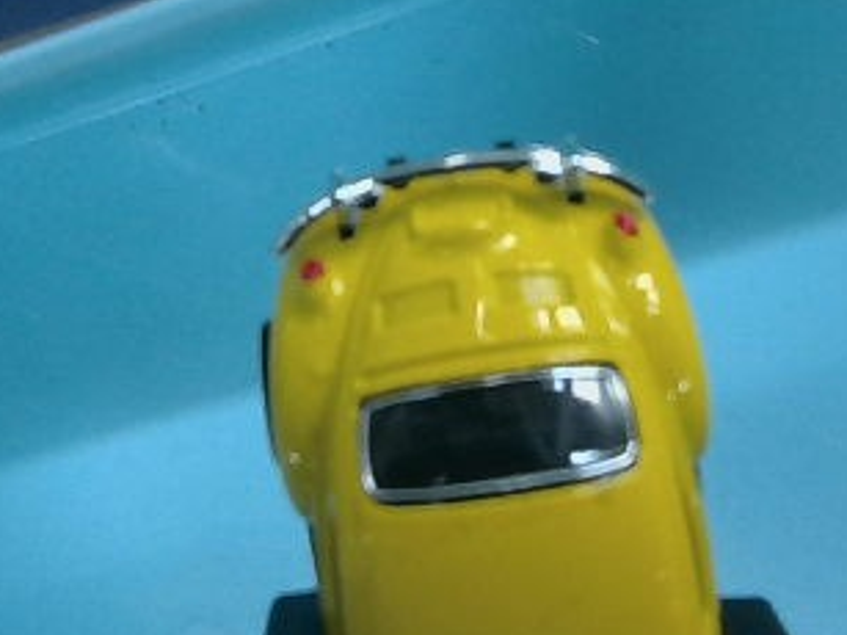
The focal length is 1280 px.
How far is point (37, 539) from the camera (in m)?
0.269
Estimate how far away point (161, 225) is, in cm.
25.1
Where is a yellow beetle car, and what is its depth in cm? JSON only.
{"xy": [486, 365], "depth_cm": 13.3}
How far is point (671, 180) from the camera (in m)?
0.240
